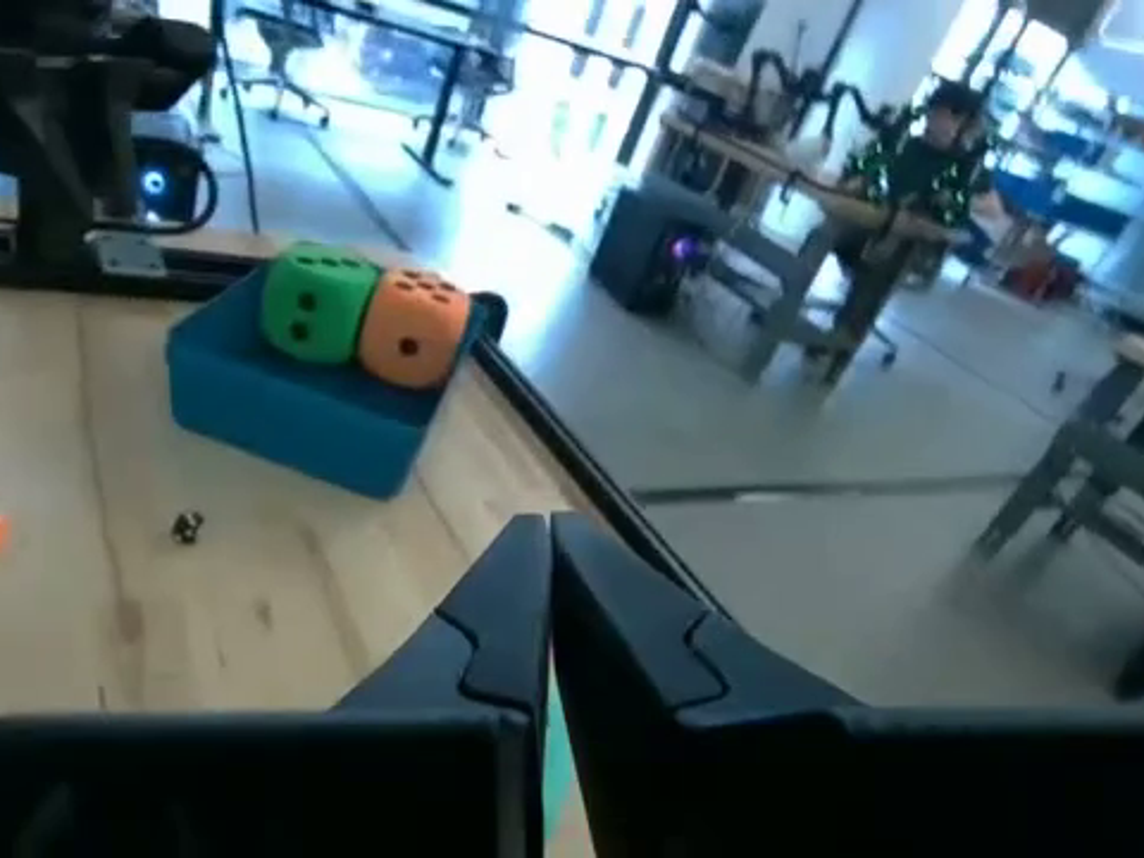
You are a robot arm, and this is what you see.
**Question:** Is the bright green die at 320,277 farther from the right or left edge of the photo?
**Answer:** Right.

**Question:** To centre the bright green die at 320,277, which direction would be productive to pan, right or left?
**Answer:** Left.

